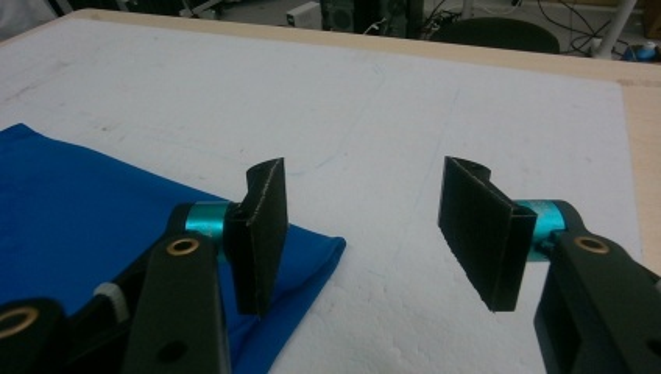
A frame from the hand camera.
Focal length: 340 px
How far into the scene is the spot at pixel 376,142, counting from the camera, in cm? The depth is 26.7 cm.
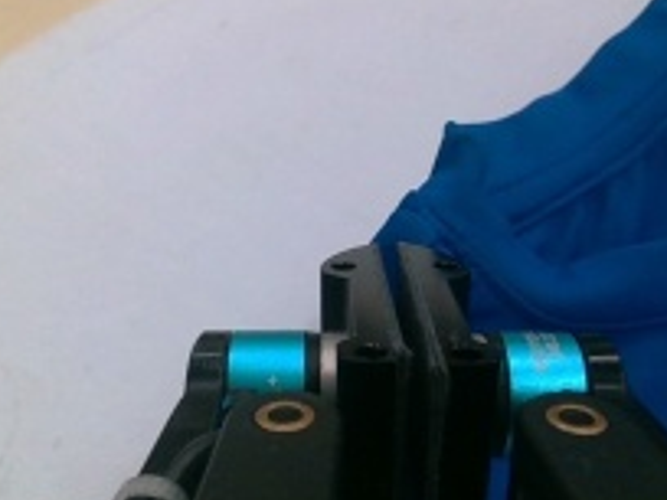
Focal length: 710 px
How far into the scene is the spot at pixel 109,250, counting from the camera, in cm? The depth is 21.9 cm.
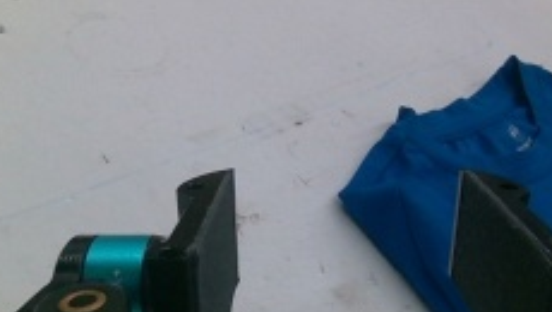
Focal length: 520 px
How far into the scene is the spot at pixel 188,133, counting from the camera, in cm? The depth is 23.9 cm.
